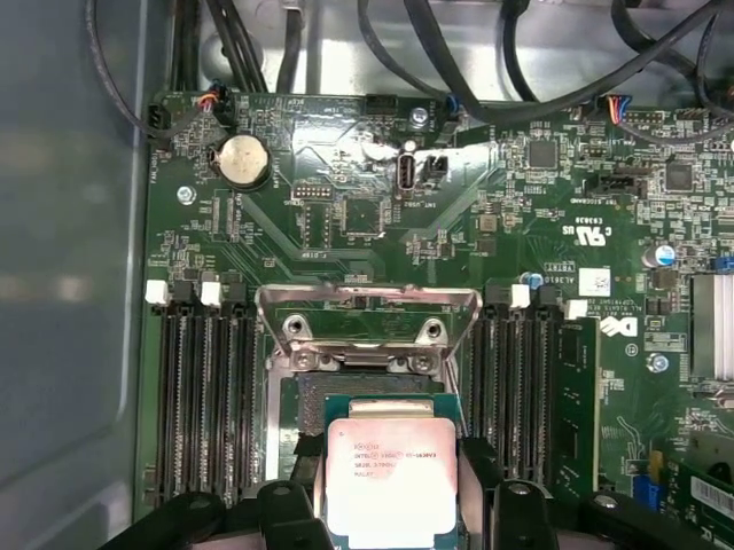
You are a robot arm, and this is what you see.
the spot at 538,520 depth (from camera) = 3.6 in
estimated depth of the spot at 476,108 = 6.7 in
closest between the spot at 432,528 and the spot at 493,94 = the spot at 432,528
